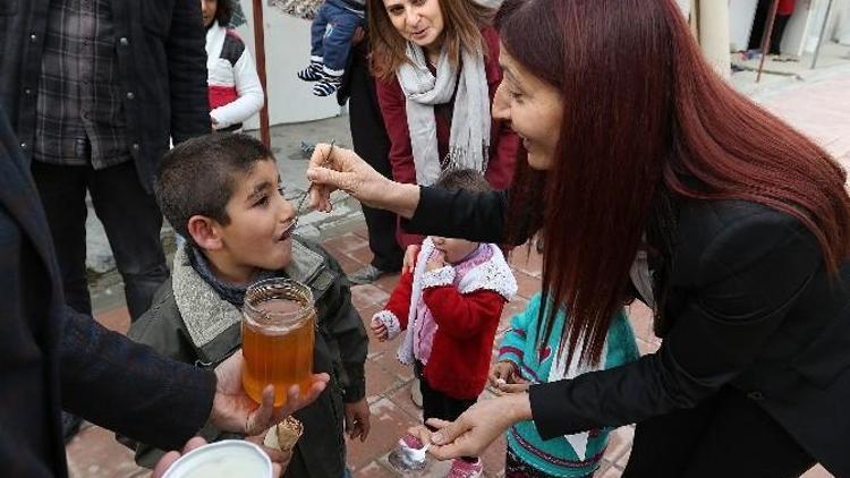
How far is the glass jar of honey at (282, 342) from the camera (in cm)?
143.1
